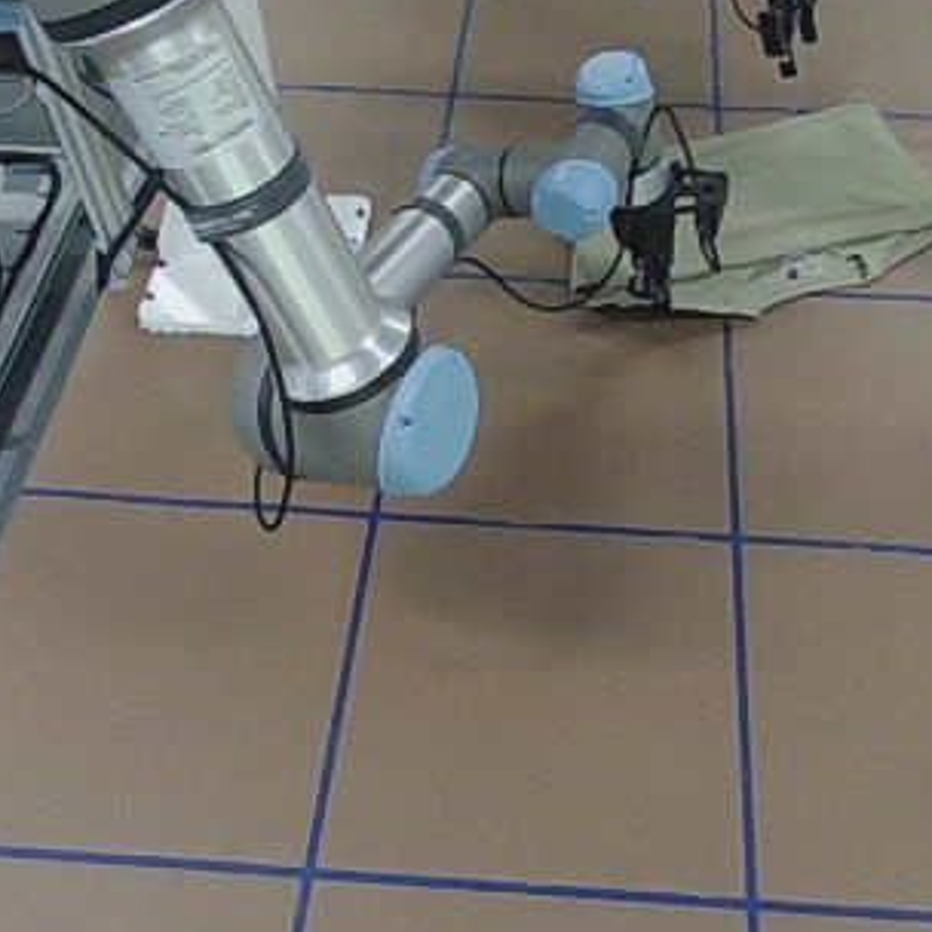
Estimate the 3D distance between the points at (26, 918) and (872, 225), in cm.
130.5
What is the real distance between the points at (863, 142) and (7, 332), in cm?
180.1
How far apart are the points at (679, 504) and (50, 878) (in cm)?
73.8
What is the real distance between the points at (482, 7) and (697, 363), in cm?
86.1
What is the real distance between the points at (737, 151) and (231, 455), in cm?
85.4
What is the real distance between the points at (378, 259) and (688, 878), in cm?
63.8
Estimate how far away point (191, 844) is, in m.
1.039
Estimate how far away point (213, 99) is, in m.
0.674
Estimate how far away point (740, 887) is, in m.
1.020
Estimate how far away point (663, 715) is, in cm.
111.8
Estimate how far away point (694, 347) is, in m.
1.406
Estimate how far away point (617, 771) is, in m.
1.085
